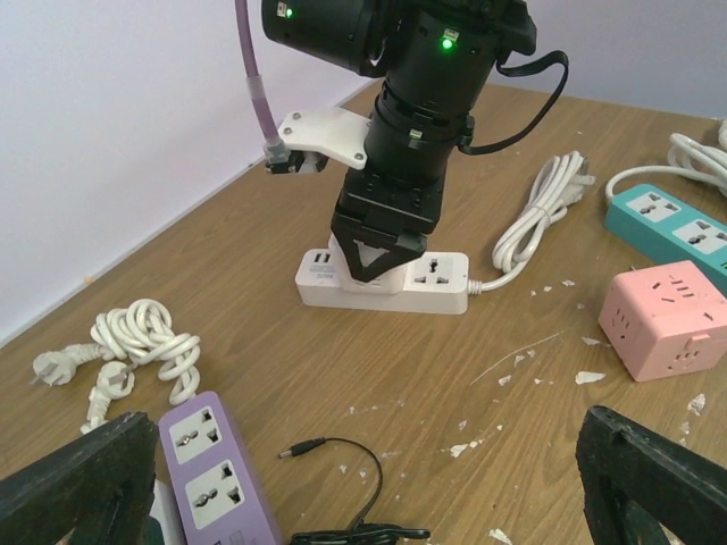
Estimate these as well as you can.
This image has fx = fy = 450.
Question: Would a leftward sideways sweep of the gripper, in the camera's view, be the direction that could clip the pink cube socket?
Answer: no

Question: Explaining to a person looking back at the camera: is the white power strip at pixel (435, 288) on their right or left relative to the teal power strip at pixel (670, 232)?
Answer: right

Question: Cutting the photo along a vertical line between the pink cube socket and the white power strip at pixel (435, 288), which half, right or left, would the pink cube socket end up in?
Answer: right

